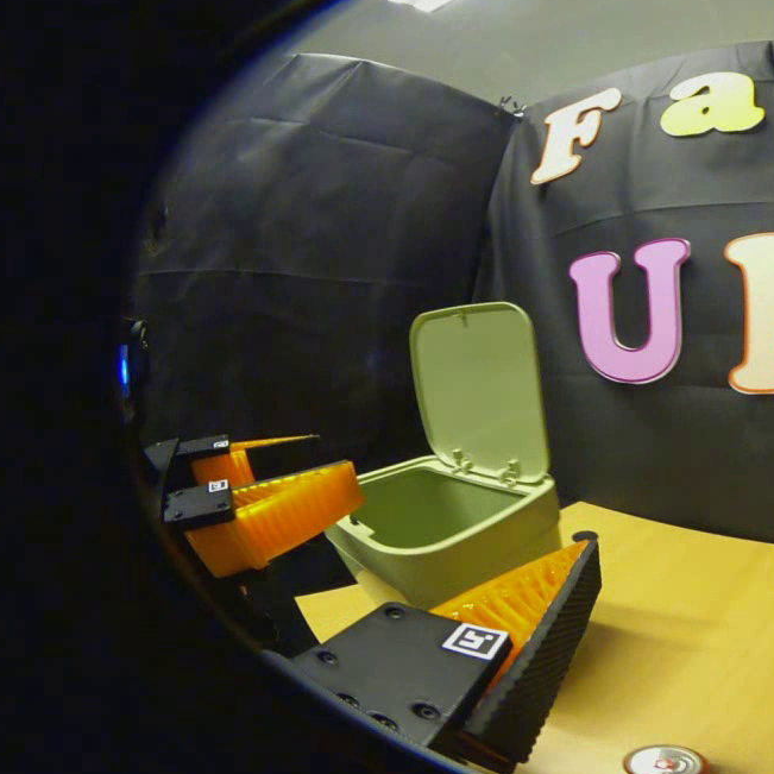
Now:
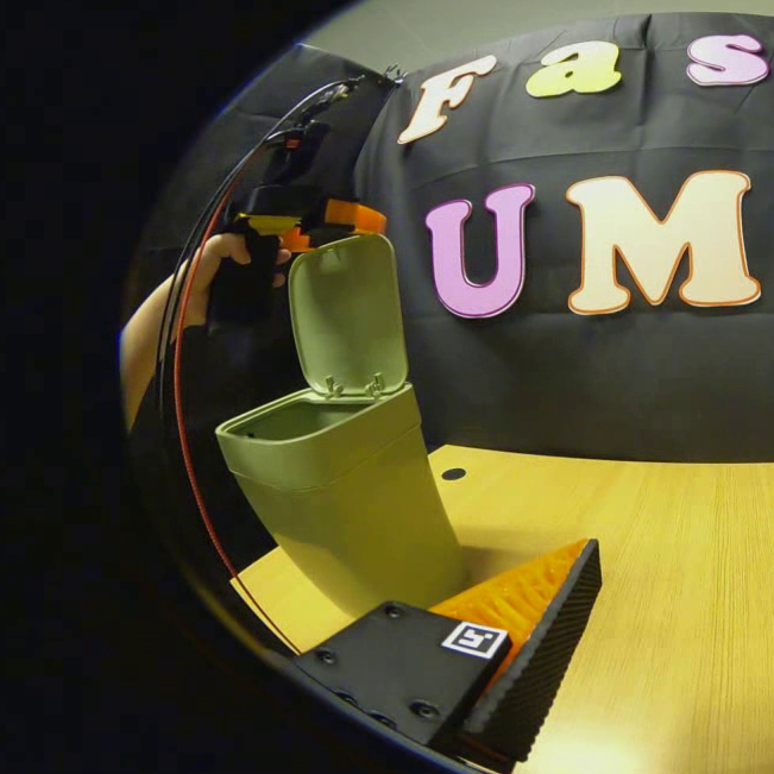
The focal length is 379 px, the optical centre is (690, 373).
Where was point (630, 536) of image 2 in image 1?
[769, 644]
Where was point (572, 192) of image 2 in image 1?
[731, 250]
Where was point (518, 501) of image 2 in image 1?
[652, 587]
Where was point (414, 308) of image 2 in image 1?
[558, 367]
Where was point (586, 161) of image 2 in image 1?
[743, 212]
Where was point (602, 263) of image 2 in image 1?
[768, 335]
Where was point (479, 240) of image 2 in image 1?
[629, 299]
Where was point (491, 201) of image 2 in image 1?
[641, 256]
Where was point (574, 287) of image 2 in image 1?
[737, 361]
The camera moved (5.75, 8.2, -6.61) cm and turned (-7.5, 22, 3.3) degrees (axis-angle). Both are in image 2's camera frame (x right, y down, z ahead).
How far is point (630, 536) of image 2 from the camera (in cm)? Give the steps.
Same point in image 1: (769, 644)
Lens distortion: too large to triangulate
Depth ≈ 51.0 cm
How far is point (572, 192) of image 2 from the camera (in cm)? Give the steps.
Same point in image 1: (731, 250)
Lens distortion: too large to triangulate
Depth ≈ 65.9 cm
